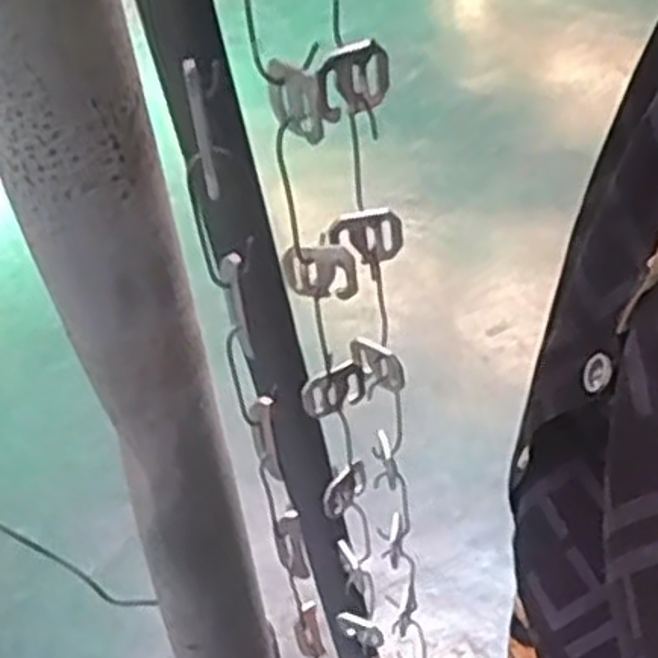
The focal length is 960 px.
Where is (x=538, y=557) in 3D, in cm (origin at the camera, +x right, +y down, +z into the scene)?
(8.2, 8.9, 36.6)

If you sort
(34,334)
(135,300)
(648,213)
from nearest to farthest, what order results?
(648,213) < (135,300) < (34,334)

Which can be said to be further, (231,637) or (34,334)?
(34,334)

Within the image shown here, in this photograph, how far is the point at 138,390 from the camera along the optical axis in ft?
2.532

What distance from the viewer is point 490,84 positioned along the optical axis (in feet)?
8.835

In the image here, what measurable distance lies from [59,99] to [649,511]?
1.593 feet

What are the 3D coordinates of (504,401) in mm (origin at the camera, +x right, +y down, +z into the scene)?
(308, 127, 1675)

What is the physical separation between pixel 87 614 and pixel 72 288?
0.861m

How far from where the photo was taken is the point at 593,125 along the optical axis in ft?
8.029

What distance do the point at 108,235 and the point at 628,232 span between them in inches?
18.24

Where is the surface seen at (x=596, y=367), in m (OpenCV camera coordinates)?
(0.088, 0.013, 0.314)

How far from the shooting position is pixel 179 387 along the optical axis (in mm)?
782

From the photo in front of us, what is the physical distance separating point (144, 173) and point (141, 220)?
0.108 ft

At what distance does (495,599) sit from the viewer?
1.378 metres

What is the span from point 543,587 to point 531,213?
6.149ft

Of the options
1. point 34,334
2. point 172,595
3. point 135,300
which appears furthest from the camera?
point 34,334

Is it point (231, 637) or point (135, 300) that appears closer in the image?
point (135, 300)

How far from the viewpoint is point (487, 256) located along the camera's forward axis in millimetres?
2047

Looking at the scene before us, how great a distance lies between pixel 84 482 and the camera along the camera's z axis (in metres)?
1.614

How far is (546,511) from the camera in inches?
14.35

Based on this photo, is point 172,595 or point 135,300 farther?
point 172,595

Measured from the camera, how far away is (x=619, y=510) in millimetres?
260

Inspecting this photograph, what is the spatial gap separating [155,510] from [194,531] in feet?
0.182
